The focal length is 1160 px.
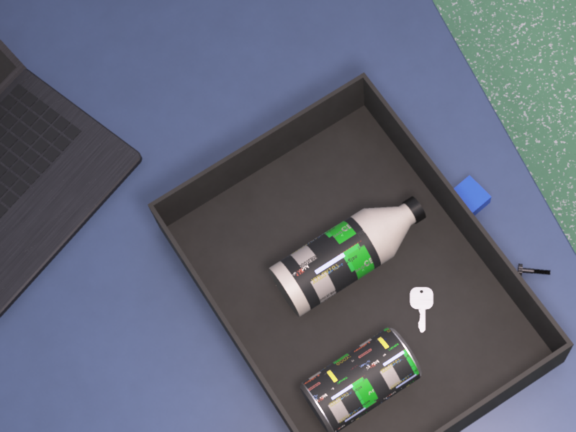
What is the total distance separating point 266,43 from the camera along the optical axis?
4.862ft

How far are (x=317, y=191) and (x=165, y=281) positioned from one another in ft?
0.697

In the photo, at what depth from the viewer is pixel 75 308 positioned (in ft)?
4.497

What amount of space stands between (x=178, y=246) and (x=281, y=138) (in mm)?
186

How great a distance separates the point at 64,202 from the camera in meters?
1.410

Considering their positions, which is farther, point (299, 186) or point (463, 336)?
point (299, 186)

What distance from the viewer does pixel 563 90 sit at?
2358 mm

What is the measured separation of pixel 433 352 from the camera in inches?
51.66

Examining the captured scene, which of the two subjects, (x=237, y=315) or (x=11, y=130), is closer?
(x=237, y=315)

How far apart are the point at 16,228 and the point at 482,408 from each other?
23.42 inches

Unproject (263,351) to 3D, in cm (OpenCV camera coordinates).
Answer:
(-2.8, 15.5, 132.9)

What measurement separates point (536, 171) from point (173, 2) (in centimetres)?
103.1

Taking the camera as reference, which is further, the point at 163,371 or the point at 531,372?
the point at 163,371

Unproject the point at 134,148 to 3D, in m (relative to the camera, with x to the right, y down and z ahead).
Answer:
(-0.190, -0.083, 1.431)

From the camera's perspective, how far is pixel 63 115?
57.26 inches

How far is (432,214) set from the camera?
137.4 centimetres

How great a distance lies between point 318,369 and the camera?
1.316m
